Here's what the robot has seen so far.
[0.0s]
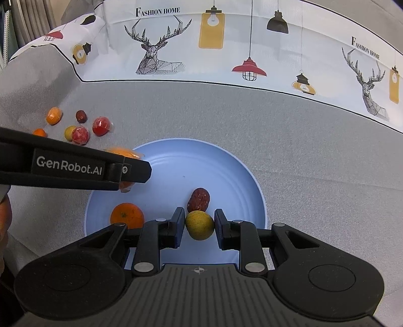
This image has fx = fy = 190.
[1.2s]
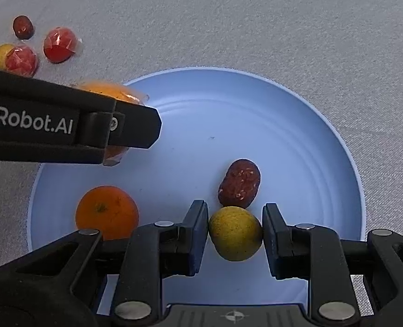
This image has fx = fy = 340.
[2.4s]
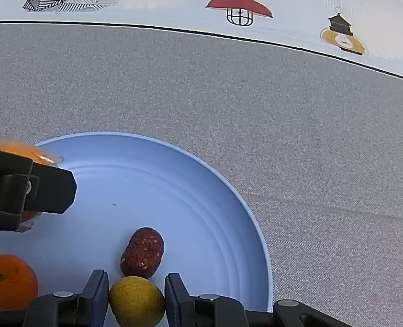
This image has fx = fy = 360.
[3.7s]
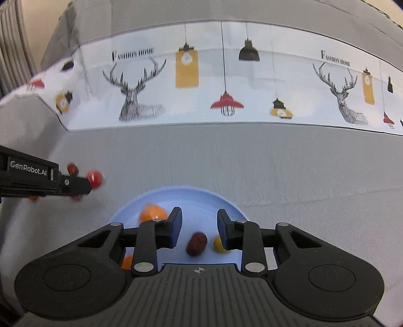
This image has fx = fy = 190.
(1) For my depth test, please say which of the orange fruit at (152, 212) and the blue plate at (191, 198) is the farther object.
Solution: the blue plate
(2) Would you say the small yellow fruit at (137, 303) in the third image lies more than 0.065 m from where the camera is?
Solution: yes
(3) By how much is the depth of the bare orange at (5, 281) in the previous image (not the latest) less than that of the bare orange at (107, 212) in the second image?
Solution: 0.029 m
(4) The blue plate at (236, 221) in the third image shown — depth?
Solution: approximately 0.214 m
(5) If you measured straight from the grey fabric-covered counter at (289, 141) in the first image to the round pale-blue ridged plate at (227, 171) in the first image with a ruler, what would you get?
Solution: approximately 0.129 m
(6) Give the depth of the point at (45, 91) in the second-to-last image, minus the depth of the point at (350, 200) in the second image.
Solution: 0.112 m
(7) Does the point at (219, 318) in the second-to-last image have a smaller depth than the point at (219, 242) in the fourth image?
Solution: yes
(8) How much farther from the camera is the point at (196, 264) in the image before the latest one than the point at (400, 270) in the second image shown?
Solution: 0.141 m
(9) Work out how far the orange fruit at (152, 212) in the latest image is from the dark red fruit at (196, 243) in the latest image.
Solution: approximately 0.066 m
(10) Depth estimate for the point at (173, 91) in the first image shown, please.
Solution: approximately 0.353 m
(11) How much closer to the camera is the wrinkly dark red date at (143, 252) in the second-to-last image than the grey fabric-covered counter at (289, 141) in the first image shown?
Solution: 0.082 m
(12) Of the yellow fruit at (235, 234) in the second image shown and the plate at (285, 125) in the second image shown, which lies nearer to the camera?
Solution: the yellow fruit
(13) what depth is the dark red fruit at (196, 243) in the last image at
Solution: approximately 0.207 m
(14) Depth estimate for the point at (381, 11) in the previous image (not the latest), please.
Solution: approximately 0.429 m
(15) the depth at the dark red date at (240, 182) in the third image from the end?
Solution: approximately 0.199 m
